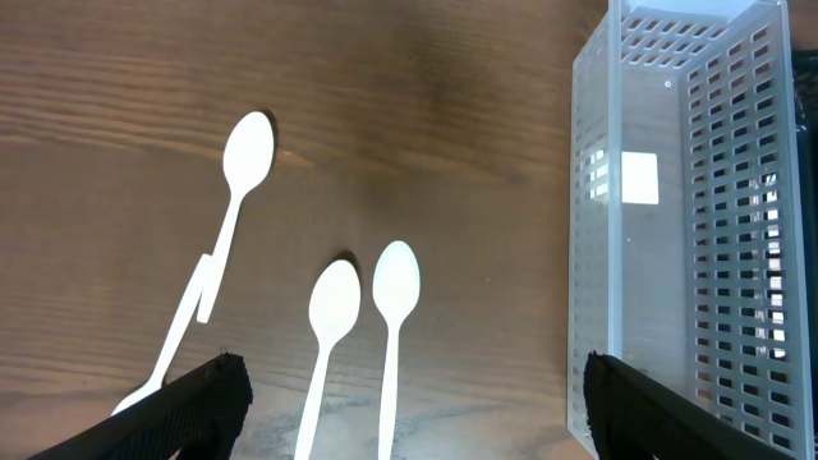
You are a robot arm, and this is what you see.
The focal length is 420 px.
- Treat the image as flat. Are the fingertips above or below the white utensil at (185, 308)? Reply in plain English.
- The fingertips appear below the white utensil at (185, 308) in the image.
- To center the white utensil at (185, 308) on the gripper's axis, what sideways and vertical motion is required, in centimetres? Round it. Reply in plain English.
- To center the white utensil at (185, 308) on the tool axis, the gripper moves 17 cm to the left and 12 cm down.
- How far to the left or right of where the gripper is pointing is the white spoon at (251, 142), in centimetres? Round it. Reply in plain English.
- The arm's lateral step to align the jaws with the white spoon at (251, 142) is 13 cm to the left.
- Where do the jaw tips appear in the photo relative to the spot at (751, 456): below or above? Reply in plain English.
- In the photo, the jaw tips are above the spot at (751, 456).
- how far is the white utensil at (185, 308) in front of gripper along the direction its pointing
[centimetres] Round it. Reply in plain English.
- Projected onto the approach axis, the distance from the fingertips to the white utensil at (185, 308) comes to 19 cm.
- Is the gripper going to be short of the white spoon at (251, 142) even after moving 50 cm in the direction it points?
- no
